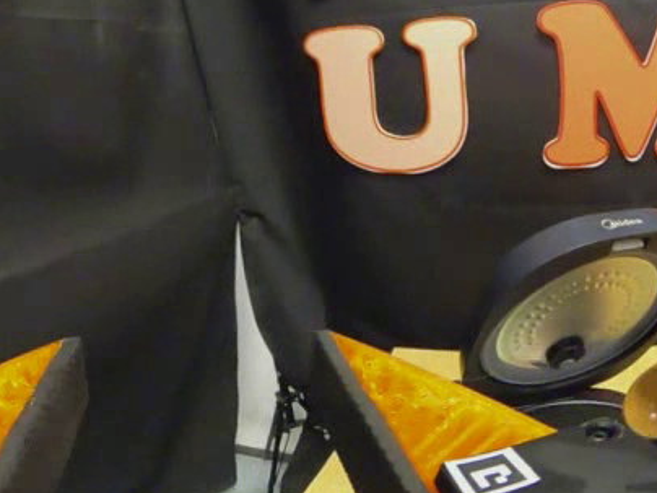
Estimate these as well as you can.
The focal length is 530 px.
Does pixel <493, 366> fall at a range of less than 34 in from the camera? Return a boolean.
true
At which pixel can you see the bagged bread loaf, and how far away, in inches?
I don't see any bagged bread loaf in this image.
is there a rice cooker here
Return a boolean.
true
